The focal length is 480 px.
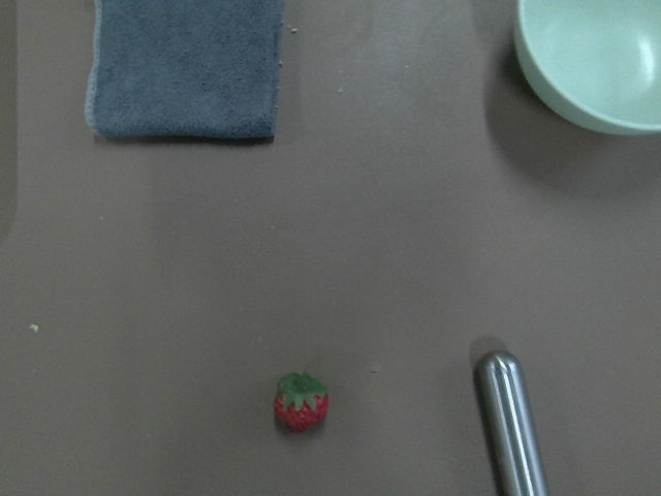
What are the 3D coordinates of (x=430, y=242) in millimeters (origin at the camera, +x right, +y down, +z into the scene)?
(62, -3, 303)

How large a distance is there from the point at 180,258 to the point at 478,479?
0.755 ft

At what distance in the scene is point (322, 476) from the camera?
29.3 cm

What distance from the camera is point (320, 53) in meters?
0.32

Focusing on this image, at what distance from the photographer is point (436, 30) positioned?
316mm

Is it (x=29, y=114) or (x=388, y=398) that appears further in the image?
(x=29, y=114)

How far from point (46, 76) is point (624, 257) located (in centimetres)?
39.8

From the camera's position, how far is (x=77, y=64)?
1.072ft

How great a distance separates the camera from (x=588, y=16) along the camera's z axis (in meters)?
0.30

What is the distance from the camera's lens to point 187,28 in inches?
12.39

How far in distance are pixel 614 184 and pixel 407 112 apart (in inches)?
5.41

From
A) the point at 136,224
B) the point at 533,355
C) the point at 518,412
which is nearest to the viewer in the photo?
the point at 518,412

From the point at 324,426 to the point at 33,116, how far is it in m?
0.28

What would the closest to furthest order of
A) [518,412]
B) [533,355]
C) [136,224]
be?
[518,412] < [533,355] < [136,224]

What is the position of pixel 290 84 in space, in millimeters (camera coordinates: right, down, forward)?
(-27, -108, 317)

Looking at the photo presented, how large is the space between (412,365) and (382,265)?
0.212 feet

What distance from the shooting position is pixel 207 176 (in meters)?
0.32

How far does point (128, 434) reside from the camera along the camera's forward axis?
11.88 inches

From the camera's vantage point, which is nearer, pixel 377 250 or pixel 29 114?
pixel 377 250

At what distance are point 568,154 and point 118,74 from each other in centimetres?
29.5

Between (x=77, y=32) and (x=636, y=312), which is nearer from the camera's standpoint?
(x=636, y=312)

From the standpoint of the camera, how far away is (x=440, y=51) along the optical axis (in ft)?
1.03

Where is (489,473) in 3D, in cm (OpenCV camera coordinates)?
(9.4, 13.7, 28.7)
